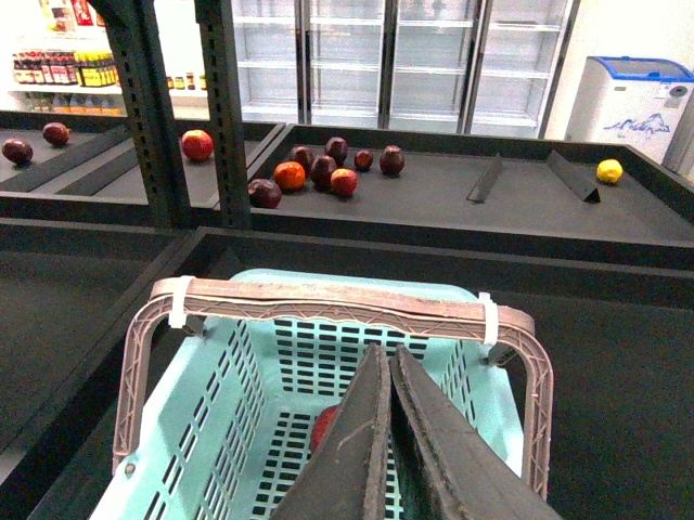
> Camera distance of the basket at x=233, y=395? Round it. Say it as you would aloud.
Forty-seven centimetres.
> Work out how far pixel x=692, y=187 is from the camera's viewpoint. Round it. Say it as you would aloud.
One hundred seventeen centimetres.
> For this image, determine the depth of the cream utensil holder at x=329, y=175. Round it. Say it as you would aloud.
Cream utensil holder not visible.
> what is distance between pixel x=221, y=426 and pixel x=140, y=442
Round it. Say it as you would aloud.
Fourteen centimetres.
